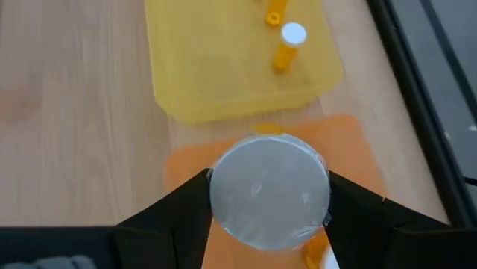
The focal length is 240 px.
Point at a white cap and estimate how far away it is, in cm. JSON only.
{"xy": [294, 32], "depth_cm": 25.2}
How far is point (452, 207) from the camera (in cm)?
27.3
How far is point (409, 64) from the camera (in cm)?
30.8
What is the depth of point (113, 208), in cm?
25.4
